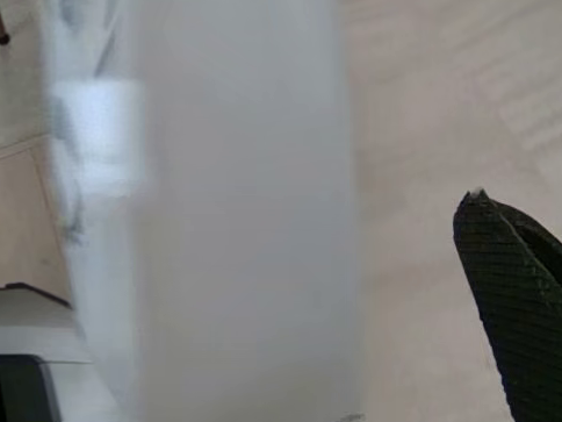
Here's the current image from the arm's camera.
[INFO] distance from camera to pixel (387,190): 24.4 centimeters
[INFO] closest to lens, pixel (412,378) or pixel (365,145): pixel (412,378)
[INFO] camera depth of pixel (514,58): 26.8 centimeters
